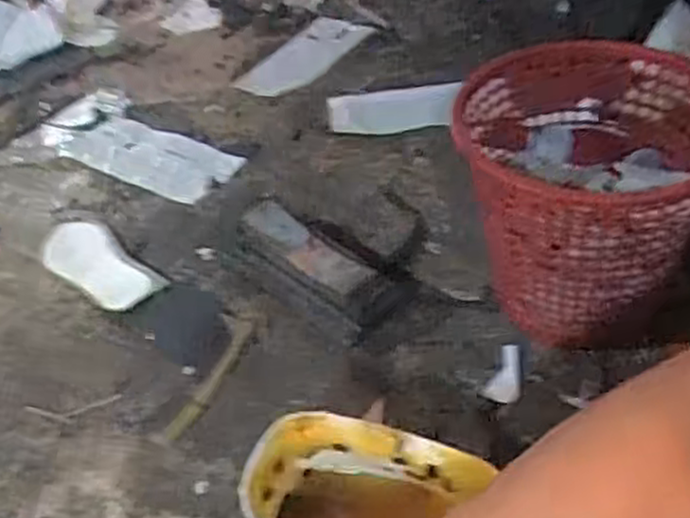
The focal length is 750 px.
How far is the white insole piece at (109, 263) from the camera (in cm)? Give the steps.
Edge pixels: (51, 230), (147, 298)
Physical size ≈ 15.5 cm
Size in pixels = √((147 - 51)² + (298 - 230)²) = 118 px
Depth = focal length · physical size / size in pixels = 750 · 15.5 / 118 = 98.5 cm
